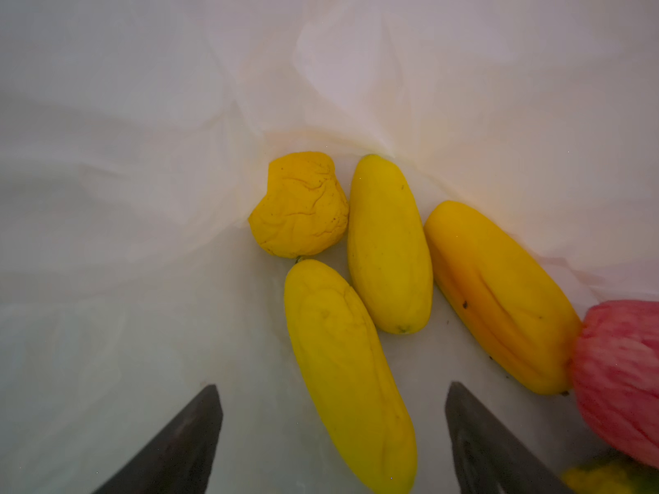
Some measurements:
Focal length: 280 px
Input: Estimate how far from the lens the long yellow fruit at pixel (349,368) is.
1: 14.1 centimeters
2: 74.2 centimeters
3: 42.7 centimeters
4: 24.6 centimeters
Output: 1
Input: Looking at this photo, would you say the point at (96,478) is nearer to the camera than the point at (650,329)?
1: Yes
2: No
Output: 2
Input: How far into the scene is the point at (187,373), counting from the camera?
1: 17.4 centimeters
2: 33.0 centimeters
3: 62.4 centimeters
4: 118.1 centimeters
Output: 1
